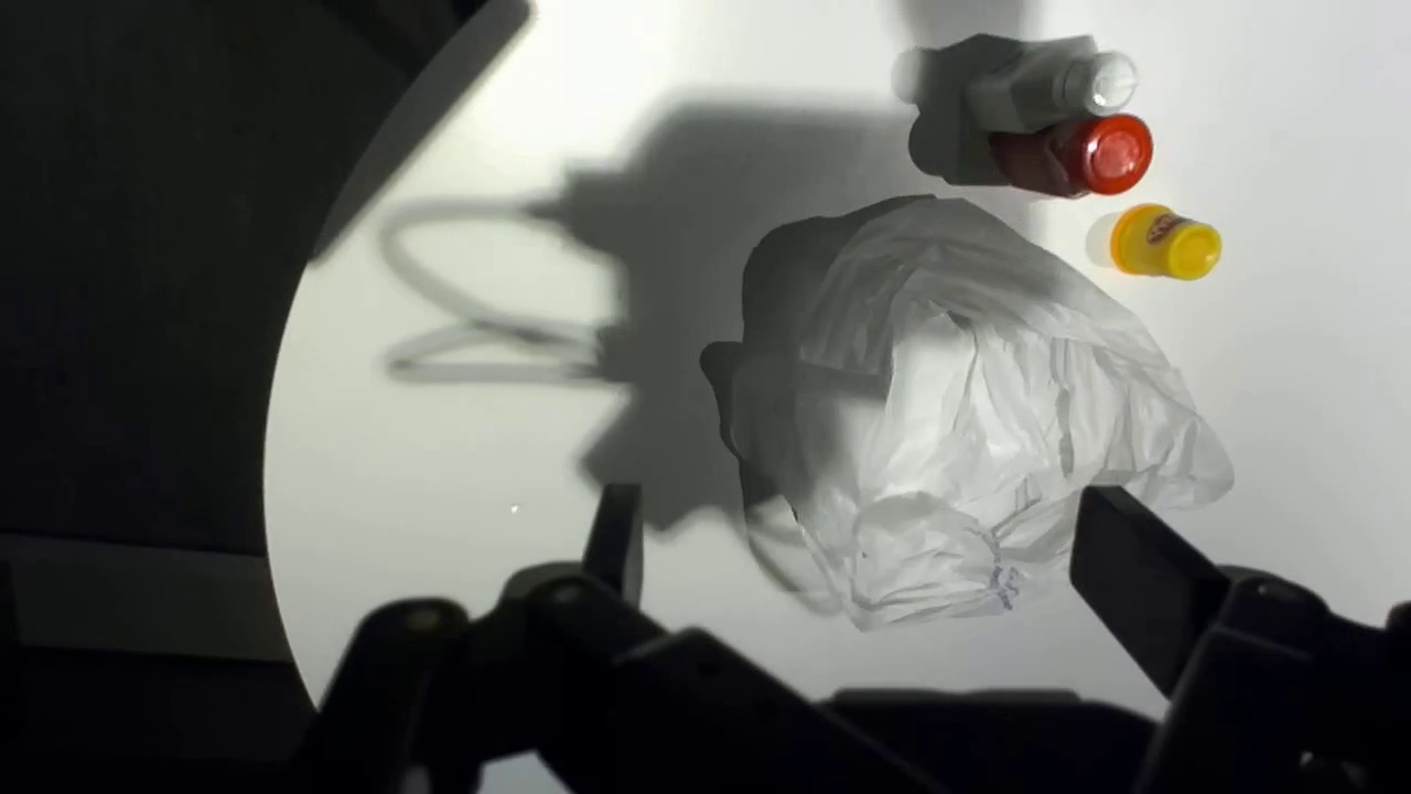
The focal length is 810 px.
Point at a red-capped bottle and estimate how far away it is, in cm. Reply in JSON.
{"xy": [1080, 158], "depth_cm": 46.2}
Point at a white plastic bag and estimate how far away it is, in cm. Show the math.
Position in the image: (952, 387)
Edge pixels: (781, 493), (1109, 298)
Size in the image = sqrt((1109 - 781)^2 + (493 - 298)^2) = 382 px
Actual size: about 26.0 cm
Distance = focal length * actual size / size in the image = 810 * 26.0 / 382 = 55.1 cm
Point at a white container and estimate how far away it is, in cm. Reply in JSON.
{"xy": [1065, 81], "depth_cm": 45.5}
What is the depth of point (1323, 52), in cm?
54.5
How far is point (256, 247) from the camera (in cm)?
121.0
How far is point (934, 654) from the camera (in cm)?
70.8
